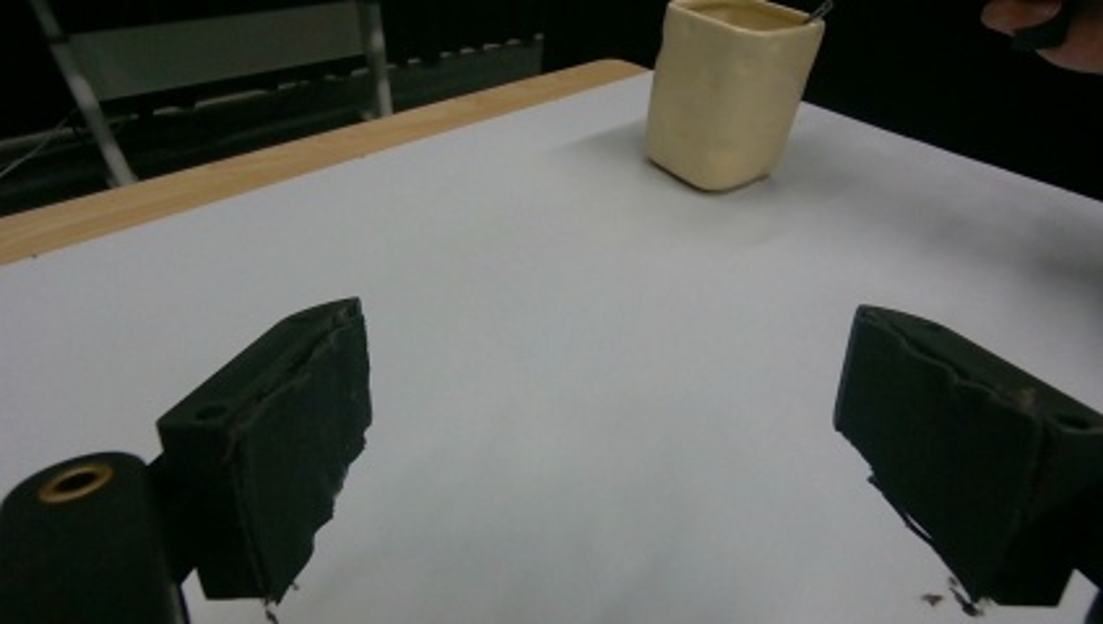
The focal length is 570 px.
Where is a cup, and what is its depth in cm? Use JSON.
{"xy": [732, 89], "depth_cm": 35.3}
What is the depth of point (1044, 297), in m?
0.340
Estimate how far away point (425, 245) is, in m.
0.337
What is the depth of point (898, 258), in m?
0.362
